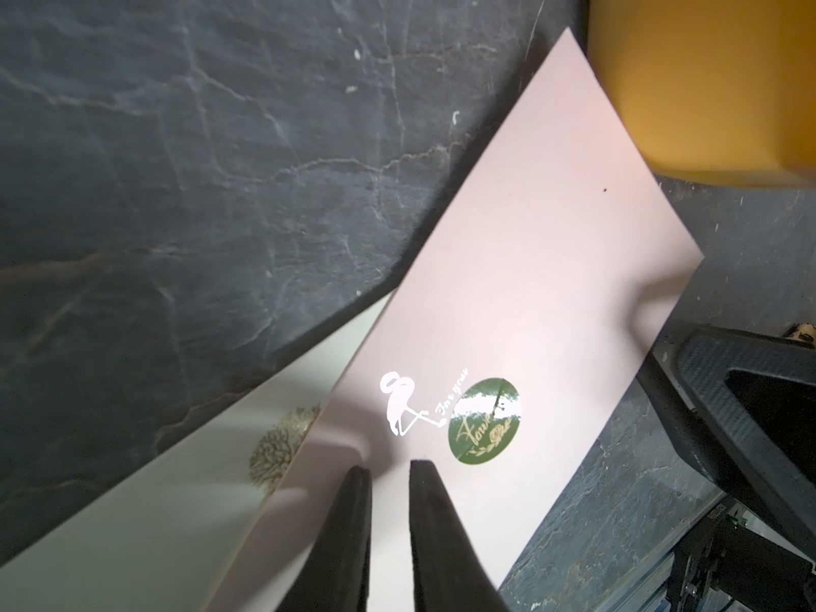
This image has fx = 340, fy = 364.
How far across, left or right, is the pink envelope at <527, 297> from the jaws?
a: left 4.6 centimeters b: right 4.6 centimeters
b: right 4.6 centimeters
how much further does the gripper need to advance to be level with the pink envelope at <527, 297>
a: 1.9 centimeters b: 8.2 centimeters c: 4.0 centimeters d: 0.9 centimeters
c: 4.0 centimeters
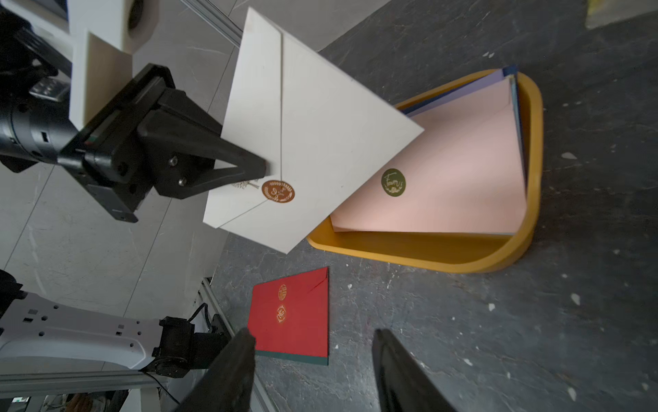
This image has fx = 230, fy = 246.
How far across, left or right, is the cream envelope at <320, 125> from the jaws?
Right 0.1 centimeters.
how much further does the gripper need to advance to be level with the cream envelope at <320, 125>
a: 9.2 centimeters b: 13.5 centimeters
a: 9.2 centimeters
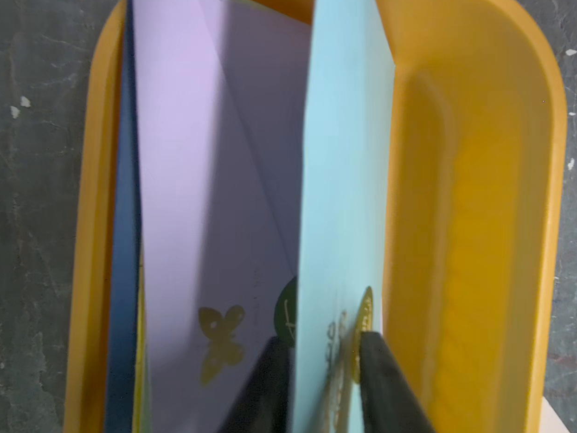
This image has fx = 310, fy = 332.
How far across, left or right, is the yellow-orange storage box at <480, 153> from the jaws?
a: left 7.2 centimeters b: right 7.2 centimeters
b: right 7.2 centimeters
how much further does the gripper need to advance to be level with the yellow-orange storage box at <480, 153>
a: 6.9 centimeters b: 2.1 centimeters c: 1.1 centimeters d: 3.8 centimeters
a: 6.9 centimeters
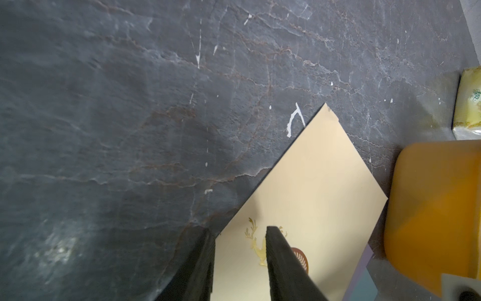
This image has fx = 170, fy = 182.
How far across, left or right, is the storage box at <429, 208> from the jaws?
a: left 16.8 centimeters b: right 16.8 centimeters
b: right 16.8 centimeters
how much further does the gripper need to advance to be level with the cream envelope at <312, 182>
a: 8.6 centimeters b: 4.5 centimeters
b: 4.5 centimeters
